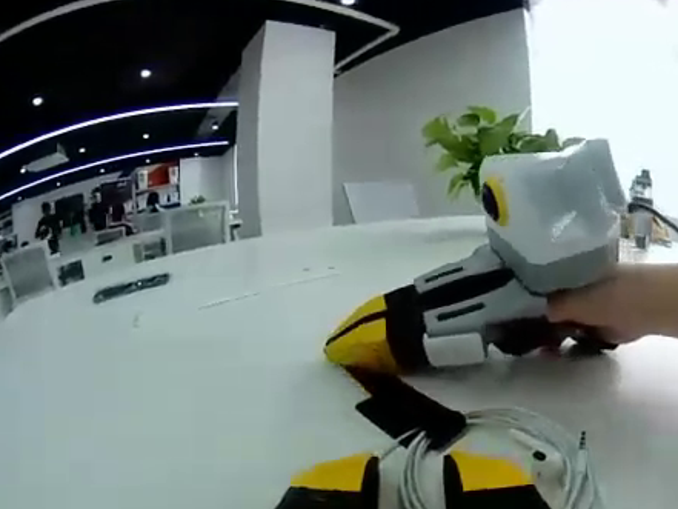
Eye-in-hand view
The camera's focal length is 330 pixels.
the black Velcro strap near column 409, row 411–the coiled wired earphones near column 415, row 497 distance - 0.053 meters
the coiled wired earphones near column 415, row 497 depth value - 0.090 meters
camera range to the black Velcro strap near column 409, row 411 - 0.142 meters
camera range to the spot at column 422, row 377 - 0.175 meters
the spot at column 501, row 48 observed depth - 1.968 meters
